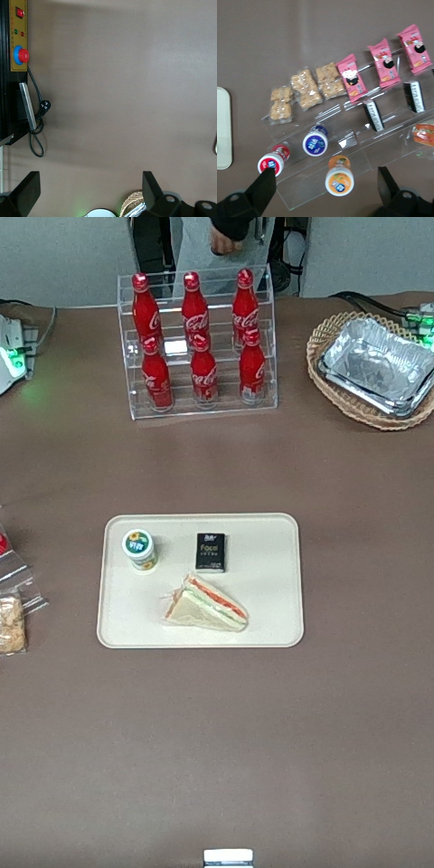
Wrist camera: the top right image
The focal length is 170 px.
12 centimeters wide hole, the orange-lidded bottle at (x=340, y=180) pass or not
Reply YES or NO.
YES
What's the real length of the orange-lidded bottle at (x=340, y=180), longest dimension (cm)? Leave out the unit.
9.4
